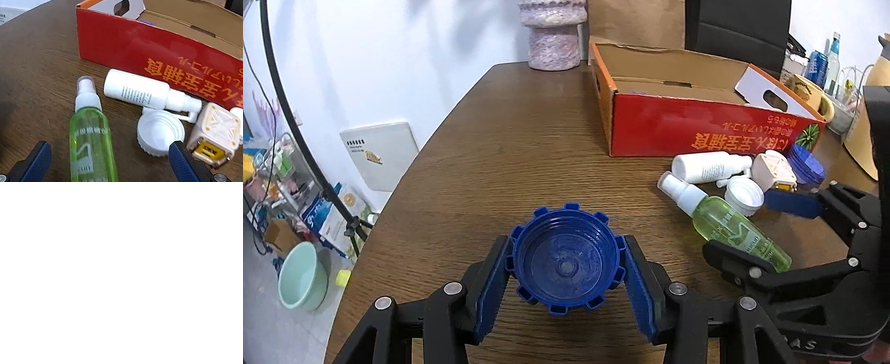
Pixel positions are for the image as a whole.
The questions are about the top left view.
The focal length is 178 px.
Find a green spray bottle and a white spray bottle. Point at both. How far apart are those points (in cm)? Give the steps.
Green spray bottle: at (94, 166), depth ≈ 10.0 cm
White spray bottle: at (142, 90), depth ≈ 15.7 cm
Offset in the image plane ≈ 6.0 cm
Depth offset = 15.7 - 10.0 = 5.7 cm
Distance = √(offset in the image plane² + depth offset²) = √(6.0² + 5.7²) = 8.3 cm
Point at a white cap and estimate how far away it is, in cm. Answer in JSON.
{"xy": [159, 134], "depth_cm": 13.6}
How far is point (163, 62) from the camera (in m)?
0.17
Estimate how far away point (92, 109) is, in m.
0.13
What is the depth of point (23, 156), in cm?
12.9
